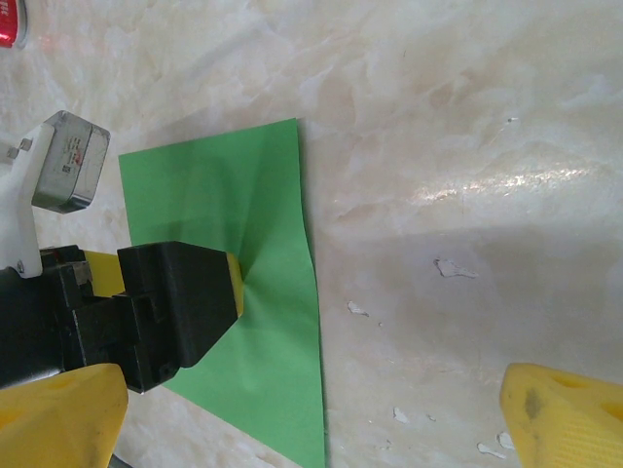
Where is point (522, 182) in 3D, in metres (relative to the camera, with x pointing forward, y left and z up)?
(0.133, -0.074, 0.019)

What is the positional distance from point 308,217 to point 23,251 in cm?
12.7

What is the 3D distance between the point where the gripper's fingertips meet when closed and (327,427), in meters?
0.14

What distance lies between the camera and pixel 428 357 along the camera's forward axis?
167 millimetres

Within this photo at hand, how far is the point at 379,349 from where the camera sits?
7.18 inches

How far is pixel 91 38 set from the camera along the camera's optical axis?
0.30m

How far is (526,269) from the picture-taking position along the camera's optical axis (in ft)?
0.45

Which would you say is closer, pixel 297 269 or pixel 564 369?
pixel 564 369

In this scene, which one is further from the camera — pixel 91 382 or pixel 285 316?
pixel 285 316

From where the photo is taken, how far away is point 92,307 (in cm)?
16.0

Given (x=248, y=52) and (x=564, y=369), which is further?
(x=248, y=52)

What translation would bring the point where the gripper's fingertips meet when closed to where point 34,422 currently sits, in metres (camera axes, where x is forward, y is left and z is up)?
(-0.028, 0.048, 0.004)

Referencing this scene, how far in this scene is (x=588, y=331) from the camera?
0.420ft

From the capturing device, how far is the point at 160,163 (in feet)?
0.89

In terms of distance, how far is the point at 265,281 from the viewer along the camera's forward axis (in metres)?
0.22

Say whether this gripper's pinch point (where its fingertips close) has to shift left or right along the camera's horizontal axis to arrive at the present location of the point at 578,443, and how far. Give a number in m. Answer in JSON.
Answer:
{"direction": "right", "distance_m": 0.048}

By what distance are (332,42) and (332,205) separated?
7.3cm

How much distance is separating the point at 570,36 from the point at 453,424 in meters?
0.15

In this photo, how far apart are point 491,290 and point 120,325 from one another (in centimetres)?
15.6

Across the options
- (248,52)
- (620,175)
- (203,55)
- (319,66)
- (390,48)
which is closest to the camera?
(620,175)

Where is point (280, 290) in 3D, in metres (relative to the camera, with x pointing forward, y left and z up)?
(0.217, 0.017, -0.029)

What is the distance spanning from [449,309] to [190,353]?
4.63 inches

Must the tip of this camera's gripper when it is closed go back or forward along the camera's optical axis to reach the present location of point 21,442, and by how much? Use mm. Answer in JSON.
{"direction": "back", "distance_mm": 31}

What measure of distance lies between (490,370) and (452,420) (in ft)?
0.10

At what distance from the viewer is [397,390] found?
0.18 metres

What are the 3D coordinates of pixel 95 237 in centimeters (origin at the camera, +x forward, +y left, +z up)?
(36.2, 20.6, 0.1)

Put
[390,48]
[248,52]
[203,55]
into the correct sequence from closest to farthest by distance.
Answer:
1. [390,48]
2. [248,52]
3. [203,55]
